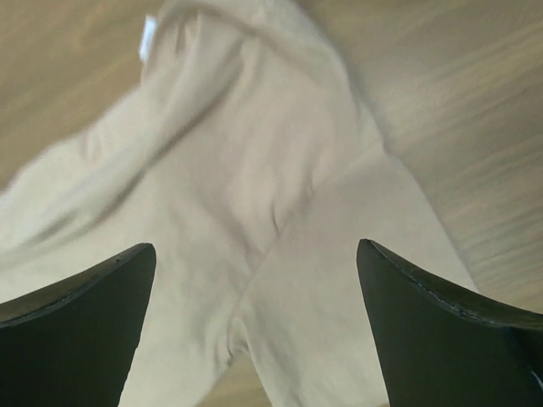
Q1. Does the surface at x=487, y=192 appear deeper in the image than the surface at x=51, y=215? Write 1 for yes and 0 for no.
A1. 0

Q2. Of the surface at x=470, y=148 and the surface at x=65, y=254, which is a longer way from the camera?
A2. surface at x=65, y=254

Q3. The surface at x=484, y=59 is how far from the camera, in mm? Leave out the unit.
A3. 231

